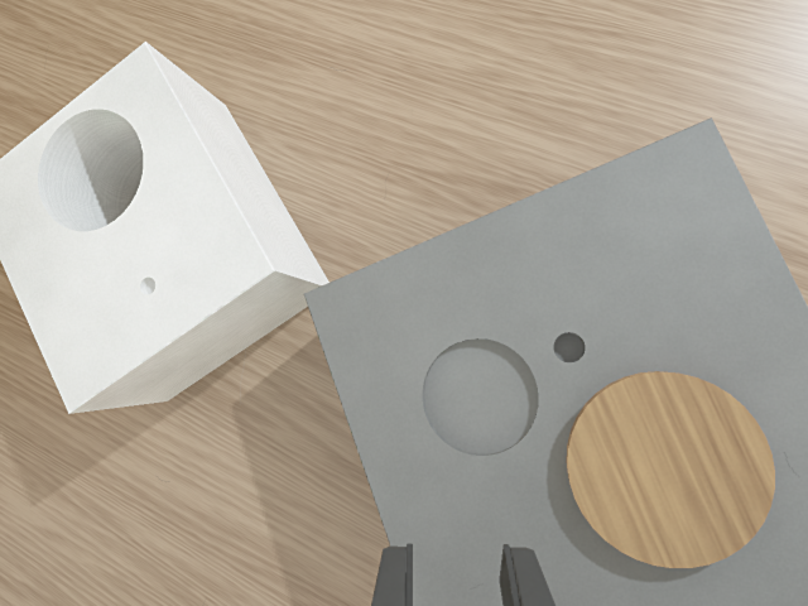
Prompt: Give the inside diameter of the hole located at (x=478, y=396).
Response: 3 centimetres.

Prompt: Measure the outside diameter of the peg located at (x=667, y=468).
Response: 5 centimetres.

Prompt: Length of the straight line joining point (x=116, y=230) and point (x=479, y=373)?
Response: 14 centimetres.

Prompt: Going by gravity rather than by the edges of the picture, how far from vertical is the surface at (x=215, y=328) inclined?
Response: 0°.

